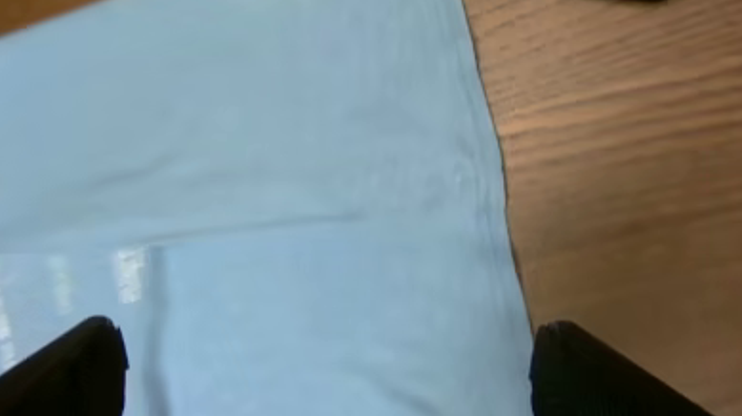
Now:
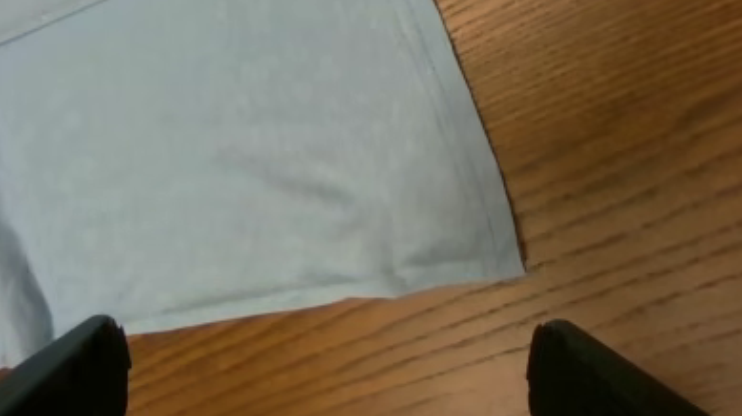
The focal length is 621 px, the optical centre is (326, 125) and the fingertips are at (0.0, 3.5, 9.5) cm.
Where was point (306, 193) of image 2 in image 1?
[408, 403]
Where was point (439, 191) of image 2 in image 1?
out of view
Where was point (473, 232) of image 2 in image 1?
out of view
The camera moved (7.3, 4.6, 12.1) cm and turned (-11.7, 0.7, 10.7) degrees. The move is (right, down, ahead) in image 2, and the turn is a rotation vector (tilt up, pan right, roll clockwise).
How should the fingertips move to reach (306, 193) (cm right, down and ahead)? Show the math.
Match in image 1: (408, 403)
Lens distortion: small
With the camera's turn undone = (408, 403) rotated by (11.7, -0.7, -10.7) degrees = (431, 244)
Shift in x = 431 - 306 = 125 px
Pixels from centre = 431 - 326 = 105 px
Depth = (focal length · move right - pixels from centre · move ahead) / shift = (621 · 7.3 - 105 · 12.1) / 125 = (4533.3 - 1270.5) / 125 = 3262.8 / 125 = 26.1 cm
Right of the camera = (x - centre x) · depth / focal length = (306 - 326) · 26.1 / 621 = -0.8 cm
Down from the camera = (y - centre y) · depth / focal length = (193 - 125) · 26.1 / 621 = 2.9 cm
Offset = (right, down, depth) - fingertips = (-0.8, 2.9, 26.1) - (0.0, 3.5, 9.5) = (-0.8, -0.6, 16.6) cm
Would the fingertips close on that exact spot? no
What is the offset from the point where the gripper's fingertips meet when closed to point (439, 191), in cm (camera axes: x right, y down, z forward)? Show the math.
Match in image 1: out of view, so can't triangulate
Depth ≈ 24.4 cm
Right of the camera = (x - centre x) · depth / focal length = (439 - 326) · 24.4 / 621 = 4.4 cm
Down from the camera = (y - centre y) · depth / focal length = (191 - 125) · 24.4 / 621 = 2.6 cm
Offset = (right, down, depth) - fingertips = (4.4, 2.6, 24.4) - (0.0, 3.5, 9.5) = (4.4, -0.9, 14.9) cm
Would the fingertips close on that exact spot? no
